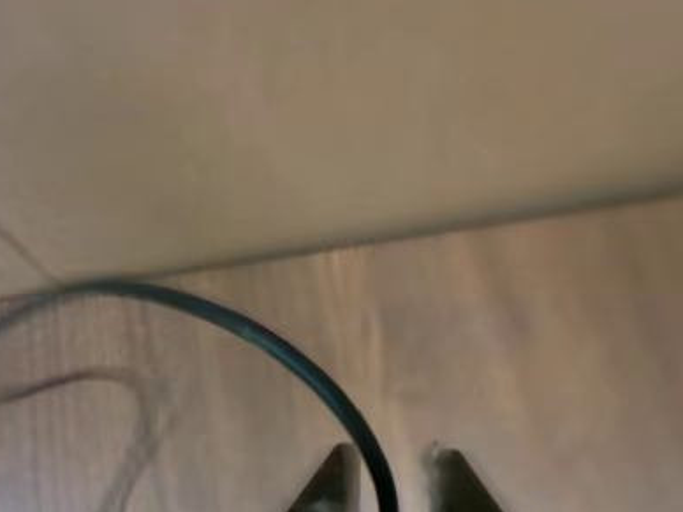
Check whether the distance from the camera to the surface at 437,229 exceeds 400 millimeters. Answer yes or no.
Yes
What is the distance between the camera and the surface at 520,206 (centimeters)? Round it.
~50 centimeters
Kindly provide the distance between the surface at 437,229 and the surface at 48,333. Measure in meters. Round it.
~0.31 meters
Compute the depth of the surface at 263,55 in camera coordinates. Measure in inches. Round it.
~11 inches
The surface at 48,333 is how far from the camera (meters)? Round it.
~0.44 meters
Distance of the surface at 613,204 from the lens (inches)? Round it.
~20 inches
